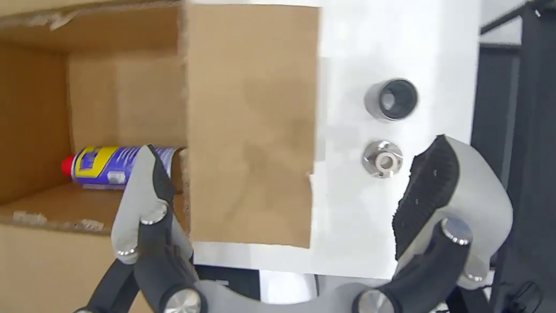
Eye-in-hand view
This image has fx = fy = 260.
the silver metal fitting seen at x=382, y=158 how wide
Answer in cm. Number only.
5.9

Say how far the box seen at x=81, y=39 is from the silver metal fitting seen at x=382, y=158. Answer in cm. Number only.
44.8

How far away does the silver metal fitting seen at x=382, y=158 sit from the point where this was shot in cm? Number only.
37.1

